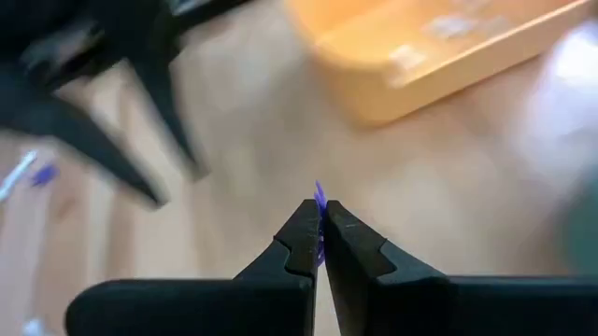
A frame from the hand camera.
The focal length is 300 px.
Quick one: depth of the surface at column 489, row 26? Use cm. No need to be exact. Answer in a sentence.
Relative to the camera, the surface at column 489, row 26 sits at a depth of 24 centimeters.
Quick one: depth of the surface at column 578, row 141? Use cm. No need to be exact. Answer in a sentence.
Relative to the camera, the surface at column 578, row 141 sits at a depth of 19 centimeters.
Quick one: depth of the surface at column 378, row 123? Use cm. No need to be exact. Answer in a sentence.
Relative to the camera, the surface at column 378, row 123 sits at a depth of 22 centimeters.
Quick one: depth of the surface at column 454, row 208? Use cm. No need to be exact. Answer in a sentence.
Relative to the camera, the surface at column 454, row 208 sits at a depth of 19 centimeters.
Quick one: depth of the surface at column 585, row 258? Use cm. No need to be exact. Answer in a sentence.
Relative to the camera, the surface at column 585, row 258 sits at a depth of 16 centimeters.
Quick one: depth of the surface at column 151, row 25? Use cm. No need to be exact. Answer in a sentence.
Relative to the camera, the surface at column 151, row 25 sits at a depth of 12 centimeters.
